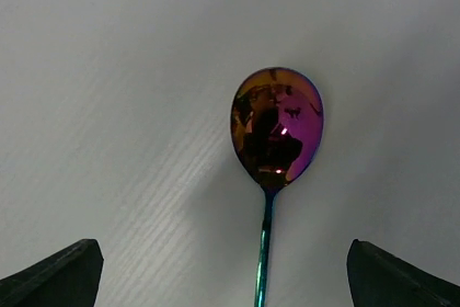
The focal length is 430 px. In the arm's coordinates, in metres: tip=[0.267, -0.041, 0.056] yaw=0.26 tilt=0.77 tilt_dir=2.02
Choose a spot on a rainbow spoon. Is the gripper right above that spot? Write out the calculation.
Rainbow spoon: at (274, 129)
Going straight down, the gripper lands at: (245, 221)
Error right in the image ≈ 0.015 m
Error up in the image ≈ 0.041 m
Image right, in the arm's axes = (cos(yaw), sin(yaw)) = (cos(0.26), sin(0.26)) = (0.966, 0.257)
Image up, in the arm's axes = (-sin(yaw), cos(yaw)) = (-0.257, 0.966)
Move = error right × image right + error up × image up = 0.015 × (0.966, 0.257) + 0.041 × (-0.257, 0.966) = (0.004, 0.043) m
Target = tip + move = (0.267, -0.041) + (0.004, 0.043) = (0.271, 0.002) m
Length of the move = √(0.004² + 0.043²) = 0.043 m
Lined up (within 0.02 m)? 0.043 ≥ 0.02, so no
